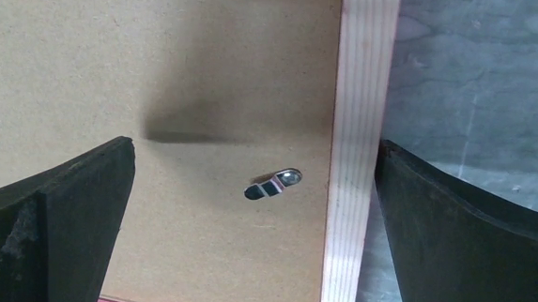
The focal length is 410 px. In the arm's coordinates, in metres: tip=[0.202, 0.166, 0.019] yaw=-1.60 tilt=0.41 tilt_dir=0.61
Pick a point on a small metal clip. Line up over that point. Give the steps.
Small metal clip: at (269, 185)
Spot straight below the gripper: (255, 137)
Error right in the image: about 0.006 m
Error up in the image: about -0.023 m
Image right, in the arm's axes = (cos(yaw), sin(yaw)) = (cos(-1.60), sin(-1.60)) = (-0.029, -1.000)
Image up, in the arm's axes = (-sin(yaw), cos(yaw)) = (1.000, -0.029)
Move = error right * image right + error up * image up = 0.006 * (-0.029, -1.000) + (-0.023) * (1.000, -0.029) = (-0.023, -0.005) m
Goal = tip + move = (0.202, 0.166) + (-0.023, -0.005) = (0.179, 0.161) m
Distance to move = sqrt((-0.023)^2 + (-0.005)^2) = 0.024 m
Lined up before the move (within 0.02 m)? 0.024 >= 0.02, so no
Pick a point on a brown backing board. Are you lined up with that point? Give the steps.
Brown backing board: at (98, 7)
Spot straight below the gripper: (255, 137)
Error right in the image: about -0.054 m
Error up in the image: about 0.047 m
Image right, in the arm's axes = (cos(yaw), sin(yaw)) = (cos(-1.60), sin(-1.60)) = (-0.029, -1.000)
Image up, in the arm's axes = (-sin(yaw), cos(yaw)) = (1.000, -0.029)
Move = error right * image right + error up * image up = -0.054 * (-0.029, -1.000) + 0.047 * (1.000, -0.029) = (0.049, 0.053) m
Goal = tip + move = (0.202, 0.166) + (0.049, 0.053) = (0.251, 0.219) m
Distance to move = sqrt(0.049^2 + 0.053^2) = 0.072 m
Lined up (within 0.02 m)? 0.072 >= 0.02, so no
